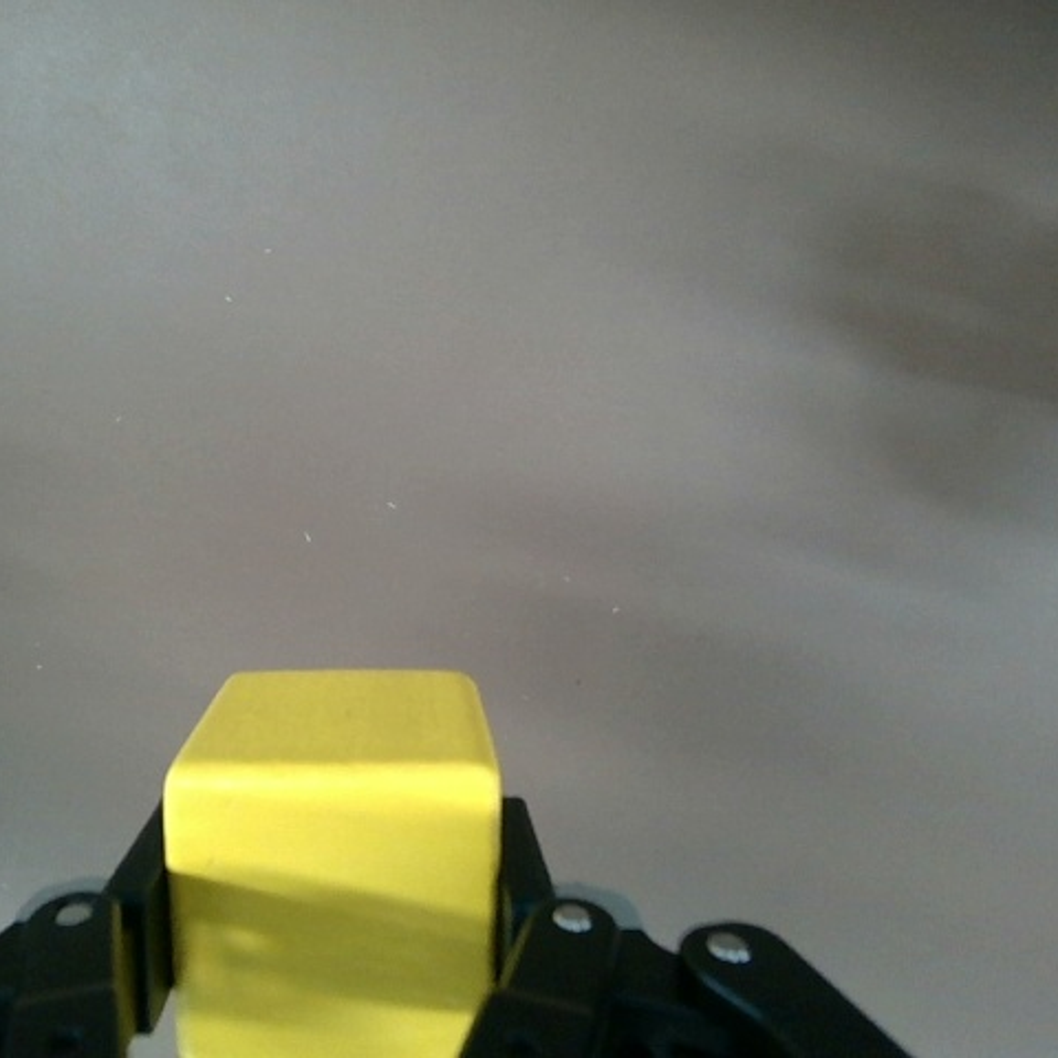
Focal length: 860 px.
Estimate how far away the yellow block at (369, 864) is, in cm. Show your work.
Physical size ≈ 5.1 cm
Edges: (168, 864), (497, 864)
Size in pixels = 497 − 168 = 329 px
Distance from the camera = focal length × physical size / size in pixels = 860 × 5.1 / 329 = 13.3 cm
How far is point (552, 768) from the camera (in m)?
0.553
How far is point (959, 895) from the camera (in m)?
0.573
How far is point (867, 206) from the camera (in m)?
0.457
